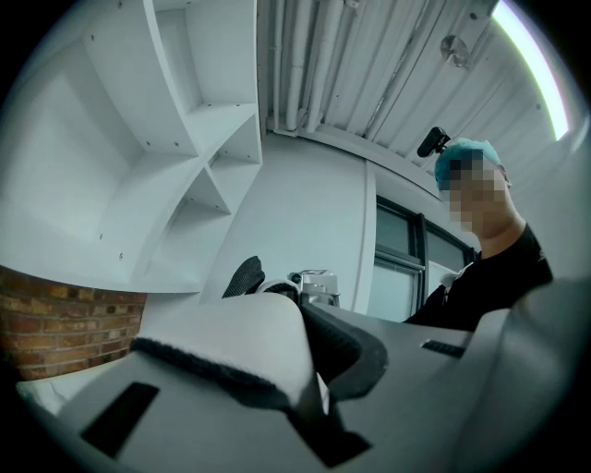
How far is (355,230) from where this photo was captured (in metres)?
0.957

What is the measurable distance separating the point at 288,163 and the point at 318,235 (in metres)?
0.661

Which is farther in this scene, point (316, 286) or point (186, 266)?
point (186, 266)

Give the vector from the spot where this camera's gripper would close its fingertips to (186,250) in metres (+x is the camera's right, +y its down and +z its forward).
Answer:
(-0.419, 0.005, 0.339)

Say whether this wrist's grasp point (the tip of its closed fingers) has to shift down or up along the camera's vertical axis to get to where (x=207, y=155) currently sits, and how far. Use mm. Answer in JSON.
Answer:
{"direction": "up", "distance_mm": 251}

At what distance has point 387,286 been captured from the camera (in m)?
1.177

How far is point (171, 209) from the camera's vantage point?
9.16 inches

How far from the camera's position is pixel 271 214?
0.909 m

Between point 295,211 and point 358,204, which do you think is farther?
point 358,204

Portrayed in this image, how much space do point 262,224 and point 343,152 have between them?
1.095m

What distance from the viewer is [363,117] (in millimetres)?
1043

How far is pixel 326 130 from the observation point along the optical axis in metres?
1.157

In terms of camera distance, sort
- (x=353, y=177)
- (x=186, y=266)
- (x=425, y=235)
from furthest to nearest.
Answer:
(x=425, y=235) → (x=353, y=177) → (x=186, y=266)

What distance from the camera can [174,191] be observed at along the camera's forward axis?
23.0 centimetres

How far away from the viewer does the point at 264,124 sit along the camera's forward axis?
1.087 meters

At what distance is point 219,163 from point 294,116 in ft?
2.326

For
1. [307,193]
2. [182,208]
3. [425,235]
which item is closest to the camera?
[182,208]

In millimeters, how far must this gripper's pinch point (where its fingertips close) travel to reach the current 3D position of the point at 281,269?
707

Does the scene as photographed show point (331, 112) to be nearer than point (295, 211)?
No

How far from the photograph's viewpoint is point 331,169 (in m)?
1.139

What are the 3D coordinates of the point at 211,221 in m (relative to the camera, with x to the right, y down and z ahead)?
(-0.334, -0.056, 0.499)

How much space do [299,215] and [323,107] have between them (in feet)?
3.768

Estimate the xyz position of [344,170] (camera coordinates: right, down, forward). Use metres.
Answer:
(0.444, -0.589, 1.160)

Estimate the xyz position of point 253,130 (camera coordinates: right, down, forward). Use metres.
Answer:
(-0.169, -0.418, 0.468)

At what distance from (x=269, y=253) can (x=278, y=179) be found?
1.881ft

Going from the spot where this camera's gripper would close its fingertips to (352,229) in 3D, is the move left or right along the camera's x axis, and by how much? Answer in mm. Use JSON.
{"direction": "right", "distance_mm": 394}

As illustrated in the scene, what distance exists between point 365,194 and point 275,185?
745 millimetres
